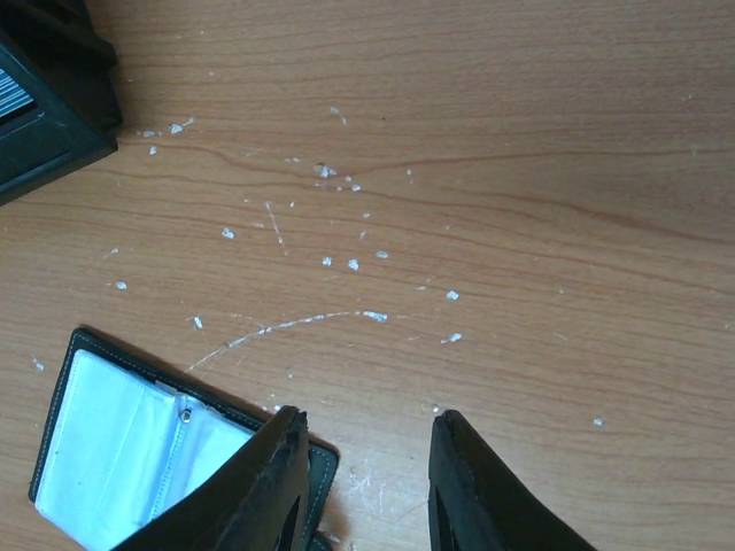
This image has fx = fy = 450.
Looking through the camera, pixel (526, 274) is about 7.2 inches away.
Relative to the camera, pixel (261, 532) sits at a depth of 2.5 inches.
The distance between the lens and pixel (284, 465) is 2.9 inches.
The distance from the camera to pixel (467, 496) comes out to 2.5 inches.
Of pixel (55, 169) and pixel (26, 308), the lower depth value goes to pixel (55, 169).
The picture puts pixel (137, 111) at a depth of 8.9 inches.
Going straight from pixel (26, 308) to pixel (526, 274) covers 10.4 inches.
